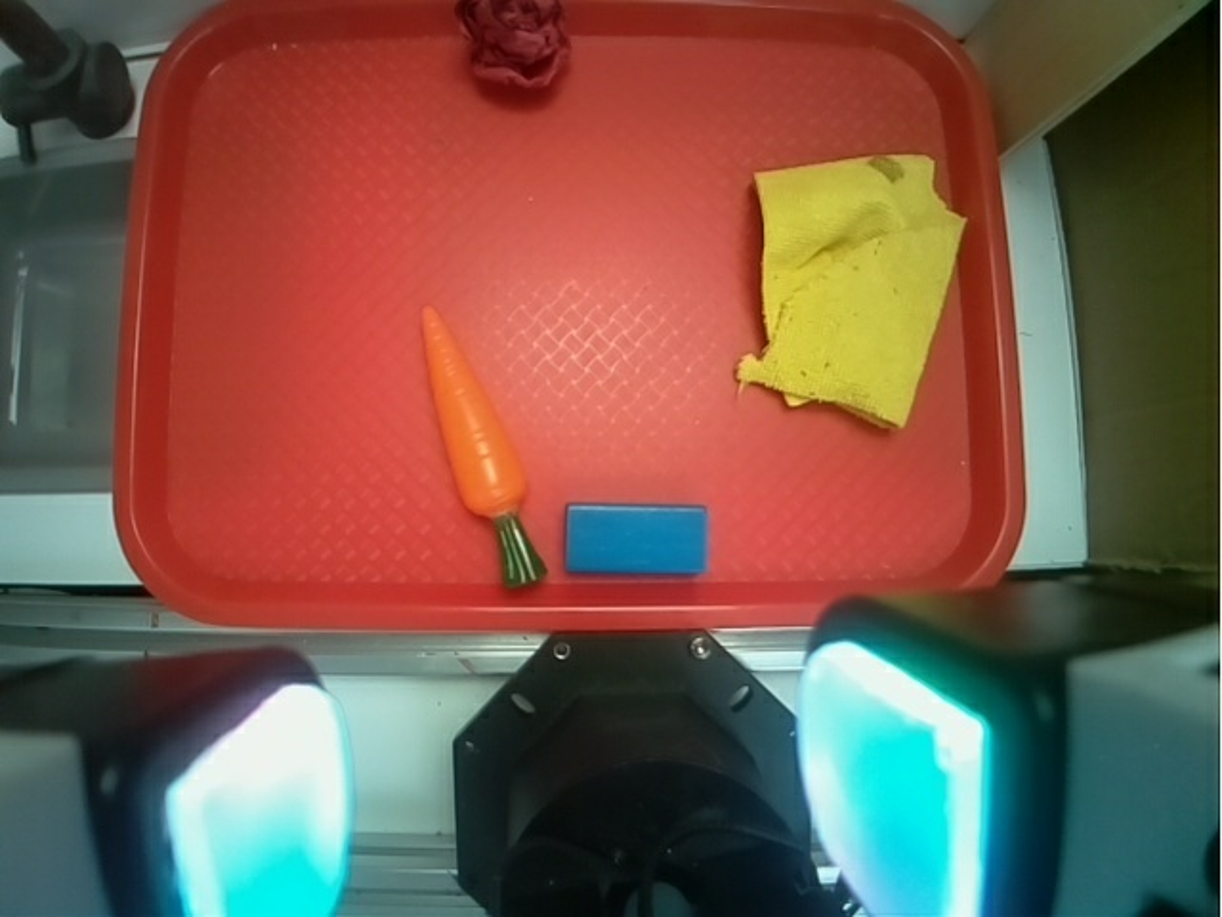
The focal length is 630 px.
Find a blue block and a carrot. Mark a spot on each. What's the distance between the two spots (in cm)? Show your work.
Blue block: pixel (638, 539), depth ≈ 27.2 cm
Carrot: pixel (470, 434), depth ≈ 27.3 cm
Gap across the image ≈ 8.5 cm
Depth gap = 27.3 - 27.2 = 0.1 cm
Straight-line distance = √(gap across the image² + depth gap²) = √(8.5² + 0.1²) = 8.5 cm
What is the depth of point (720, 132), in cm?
29.7
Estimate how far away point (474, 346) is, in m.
0.29
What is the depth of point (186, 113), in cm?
28.6
